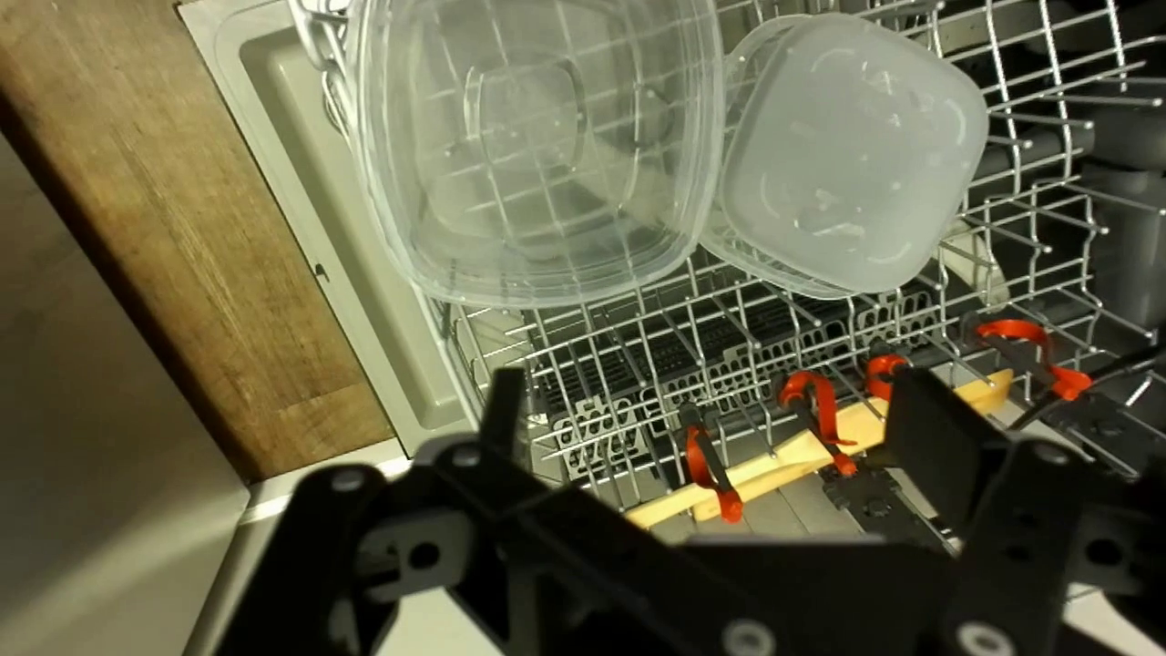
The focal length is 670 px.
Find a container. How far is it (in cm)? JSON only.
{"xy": [540, 106], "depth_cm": 42.3}
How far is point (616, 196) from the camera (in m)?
0.424
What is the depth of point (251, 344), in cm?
100.6
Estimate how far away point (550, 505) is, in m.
0.095
